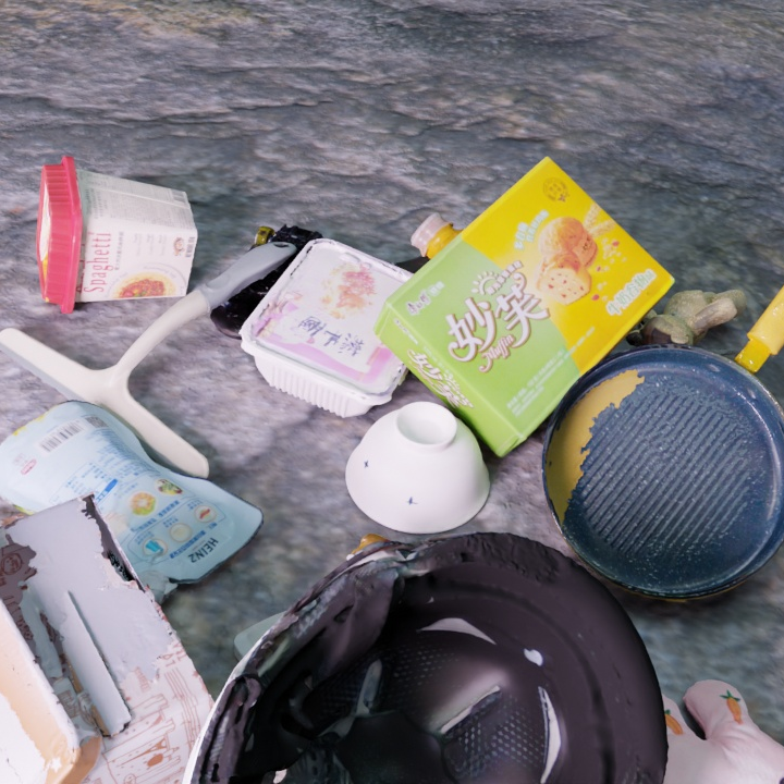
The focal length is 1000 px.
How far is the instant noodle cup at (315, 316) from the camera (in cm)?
88.1
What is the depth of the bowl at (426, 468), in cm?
79.8
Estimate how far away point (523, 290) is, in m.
0.806
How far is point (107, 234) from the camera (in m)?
0.851
